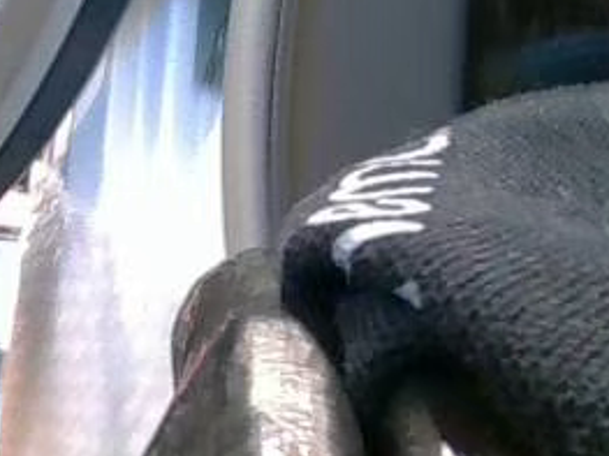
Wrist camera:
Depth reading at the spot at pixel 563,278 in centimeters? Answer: 6.4 centimeters.
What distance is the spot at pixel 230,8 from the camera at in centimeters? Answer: 24.3 centimeters.
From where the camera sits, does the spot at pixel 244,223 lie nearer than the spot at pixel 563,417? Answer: No.
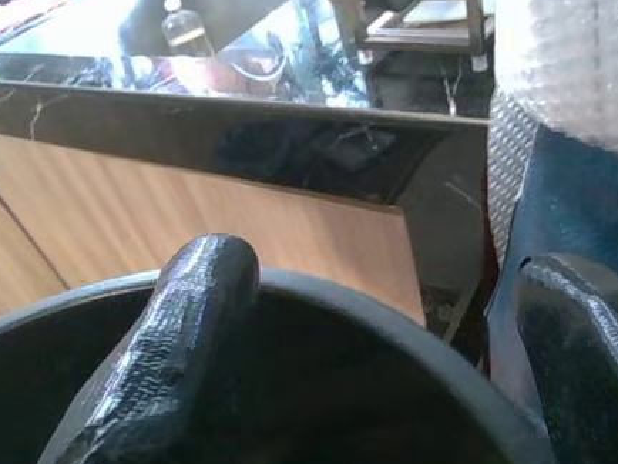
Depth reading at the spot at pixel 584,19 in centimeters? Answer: 18.8 centimeters.
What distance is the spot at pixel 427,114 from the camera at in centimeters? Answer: 40.3 centimeters.
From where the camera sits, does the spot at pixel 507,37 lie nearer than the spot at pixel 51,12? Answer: Yes.
